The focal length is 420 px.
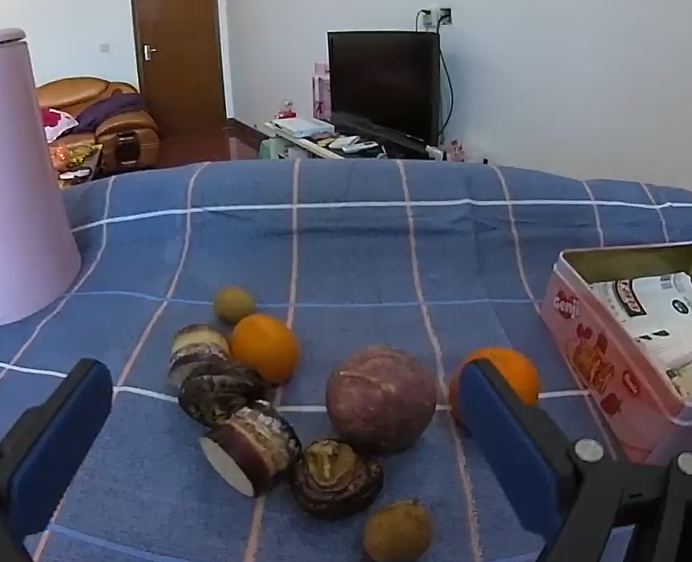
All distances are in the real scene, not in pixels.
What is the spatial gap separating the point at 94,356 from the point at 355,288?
18.2 centimetres

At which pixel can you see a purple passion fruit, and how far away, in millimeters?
(381, 397), 165 millimeters

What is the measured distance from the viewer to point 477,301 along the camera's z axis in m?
0.288

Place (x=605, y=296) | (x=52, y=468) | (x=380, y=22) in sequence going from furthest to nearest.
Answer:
(x=380, y=22)
(x=605, y=296)
(x=52, y=468)

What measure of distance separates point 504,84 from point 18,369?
1532 millimetres

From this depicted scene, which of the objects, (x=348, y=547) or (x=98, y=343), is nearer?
(x=348, y=547)

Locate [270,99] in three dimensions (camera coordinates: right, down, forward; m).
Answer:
(-0.578, -1.445, 3.070)

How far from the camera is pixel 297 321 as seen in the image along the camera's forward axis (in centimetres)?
26.8

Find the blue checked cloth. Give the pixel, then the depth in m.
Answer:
(364, 239), 0.319 m

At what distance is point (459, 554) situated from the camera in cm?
13.9

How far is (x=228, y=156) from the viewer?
319.0cm

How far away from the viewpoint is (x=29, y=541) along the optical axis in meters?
0.114

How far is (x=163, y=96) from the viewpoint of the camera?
11.635 feet

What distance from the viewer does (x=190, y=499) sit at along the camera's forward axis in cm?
15.5

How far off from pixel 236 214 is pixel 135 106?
333.5cm

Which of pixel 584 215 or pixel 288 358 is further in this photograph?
pixel 584 215

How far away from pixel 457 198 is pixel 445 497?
0.234 meters

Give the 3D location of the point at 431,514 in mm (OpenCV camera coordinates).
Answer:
(39, 100, 157)

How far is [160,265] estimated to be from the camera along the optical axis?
1.016 ft
